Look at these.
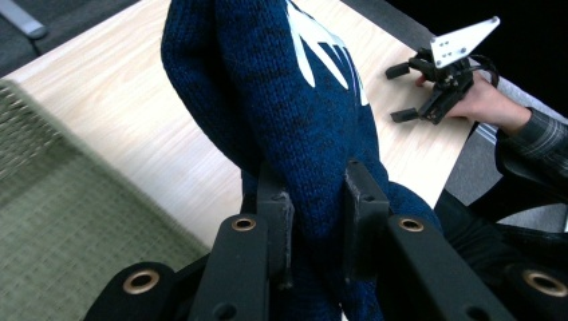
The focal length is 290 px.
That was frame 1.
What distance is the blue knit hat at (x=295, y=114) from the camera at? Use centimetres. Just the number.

8.2

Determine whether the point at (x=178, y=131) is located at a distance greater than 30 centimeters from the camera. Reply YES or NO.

YES.

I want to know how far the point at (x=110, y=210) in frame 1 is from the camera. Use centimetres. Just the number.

35.1

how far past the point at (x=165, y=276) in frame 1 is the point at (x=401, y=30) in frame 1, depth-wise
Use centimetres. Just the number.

159.7

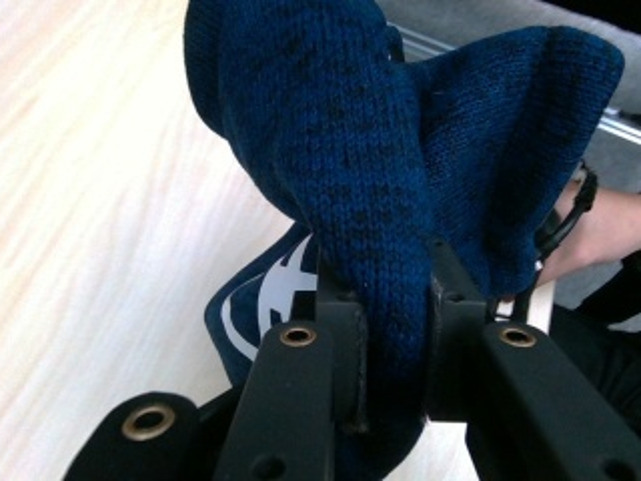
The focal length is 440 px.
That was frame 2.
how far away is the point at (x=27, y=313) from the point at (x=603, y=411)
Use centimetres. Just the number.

36.9

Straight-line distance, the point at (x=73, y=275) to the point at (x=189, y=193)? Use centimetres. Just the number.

10.7

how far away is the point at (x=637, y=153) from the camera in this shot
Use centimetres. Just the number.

135.3

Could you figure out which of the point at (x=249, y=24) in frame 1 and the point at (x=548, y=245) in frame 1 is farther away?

point at (x=548, y=245) in frame 1

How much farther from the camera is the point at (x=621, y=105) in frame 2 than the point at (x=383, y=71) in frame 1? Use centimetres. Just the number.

90.7

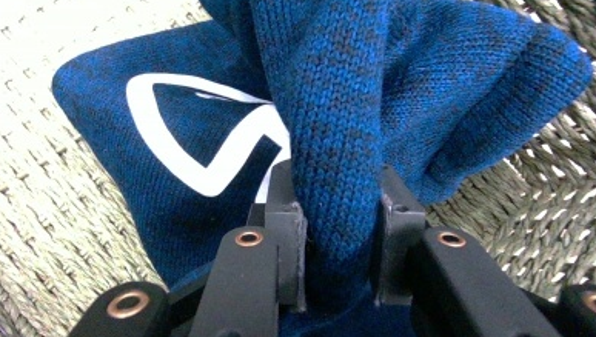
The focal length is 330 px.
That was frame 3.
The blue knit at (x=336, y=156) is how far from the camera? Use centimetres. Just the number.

7.6

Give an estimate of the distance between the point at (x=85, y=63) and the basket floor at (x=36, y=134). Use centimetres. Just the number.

5.6

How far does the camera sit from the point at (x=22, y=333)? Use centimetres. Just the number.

16.1

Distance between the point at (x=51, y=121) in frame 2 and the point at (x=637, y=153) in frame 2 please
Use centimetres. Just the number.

160.6

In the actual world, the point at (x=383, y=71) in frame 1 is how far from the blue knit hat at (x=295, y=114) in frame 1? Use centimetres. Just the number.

52.2

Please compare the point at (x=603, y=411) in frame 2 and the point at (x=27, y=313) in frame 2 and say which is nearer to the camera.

point at (x=603, y=411) in frame 2

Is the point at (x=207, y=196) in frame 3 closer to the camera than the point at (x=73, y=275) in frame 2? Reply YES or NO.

YES.

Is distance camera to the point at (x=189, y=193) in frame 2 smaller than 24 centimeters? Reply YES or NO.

NO.

